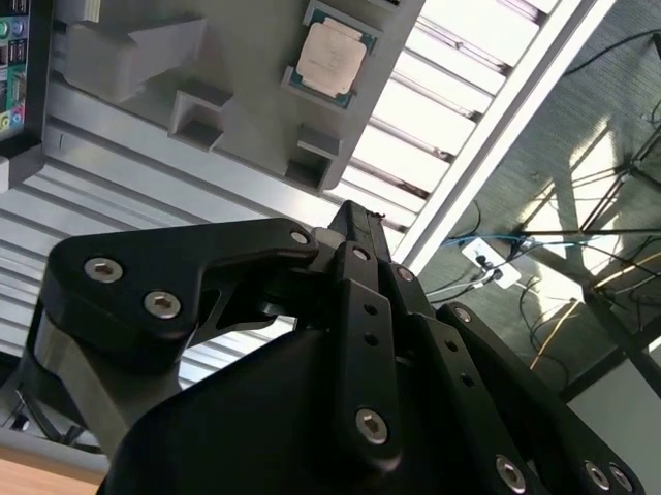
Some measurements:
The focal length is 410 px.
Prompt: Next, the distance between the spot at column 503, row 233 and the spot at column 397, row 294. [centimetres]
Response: ~131.7 centimetres

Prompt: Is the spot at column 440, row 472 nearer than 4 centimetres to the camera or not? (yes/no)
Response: no

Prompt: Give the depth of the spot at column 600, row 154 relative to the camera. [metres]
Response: I'd estimate 1.174 metres.

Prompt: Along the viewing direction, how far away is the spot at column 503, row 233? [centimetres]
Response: The camera is 131.4 centimetres from the spot at column 503, row 233.

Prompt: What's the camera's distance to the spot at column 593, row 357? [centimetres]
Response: Depth: 161.0 centimetres.

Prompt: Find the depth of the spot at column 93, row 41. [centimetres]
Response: I'd say 18.4 centimetres.

